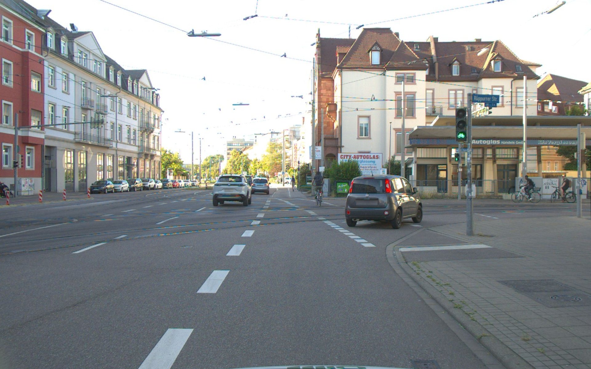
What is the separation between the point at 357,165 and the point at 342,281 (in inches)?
1291

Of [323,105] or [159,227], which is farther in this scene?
[323,105]

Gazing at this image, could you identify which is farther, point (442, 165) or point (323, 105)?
point (323, 105)

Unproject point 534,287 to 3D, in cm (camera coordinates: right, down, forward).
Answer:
(305, 131, 648)

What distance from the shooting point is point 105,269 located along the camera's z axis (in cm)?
797

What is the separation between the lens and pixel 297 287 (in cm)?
673

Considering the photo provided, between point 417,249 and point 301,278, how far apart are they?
3685mm

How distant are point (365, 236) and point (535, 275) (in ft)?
18.1

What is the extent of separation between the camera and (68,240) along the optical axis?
1173cm

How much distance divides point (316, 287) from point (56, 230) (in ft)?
33.1

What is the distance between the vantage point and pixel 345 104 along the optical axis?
55608mm

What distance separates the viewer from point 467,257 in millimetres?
8907

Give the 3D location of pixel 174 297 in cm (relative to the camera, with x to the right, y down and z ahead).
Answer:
(-158, 139, 623)

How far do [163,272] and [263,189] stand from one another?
41.6 m

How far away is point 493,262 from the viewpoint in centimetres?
831

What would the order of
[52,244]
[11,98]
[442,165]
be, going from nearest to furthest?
1. [52,244]
2. [11,98]
3. [442,165]

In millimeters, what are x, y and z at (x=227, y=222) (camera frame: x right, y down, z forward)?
(-2461, 1303, 16744)

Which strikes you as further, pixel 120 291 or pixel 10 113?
pixel 10 113

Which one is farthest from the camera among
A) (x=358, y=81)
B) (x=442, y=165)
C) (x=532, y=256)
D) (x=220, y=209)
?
(x=358, y=81)

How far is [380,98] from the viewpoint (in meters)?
55.7

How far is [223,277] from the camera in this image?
735 centimetres

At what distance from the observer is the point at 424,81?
6132cm

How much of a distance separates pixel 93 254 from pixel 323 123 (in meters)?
52.6
